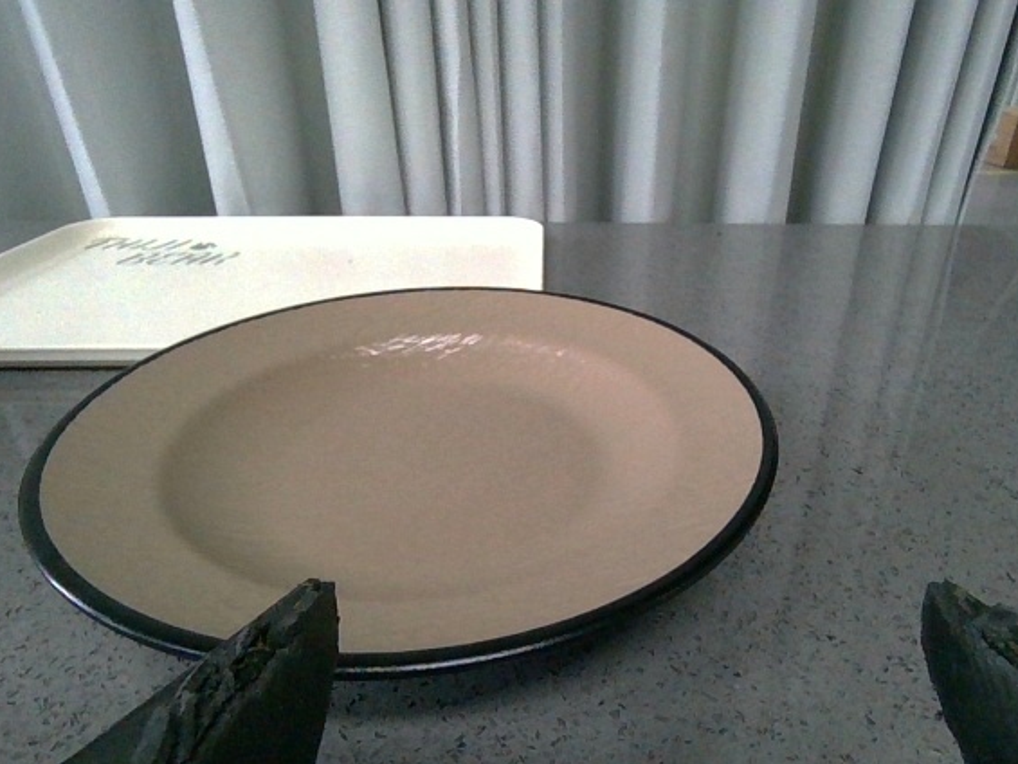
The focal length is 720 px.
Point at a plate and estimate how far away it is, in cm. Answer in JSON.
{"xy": [429, 469], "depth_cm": 26.6}
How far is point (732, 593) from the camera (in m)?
0.229
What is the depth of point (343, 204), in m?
0.653
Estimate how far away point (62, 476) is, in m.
0.202
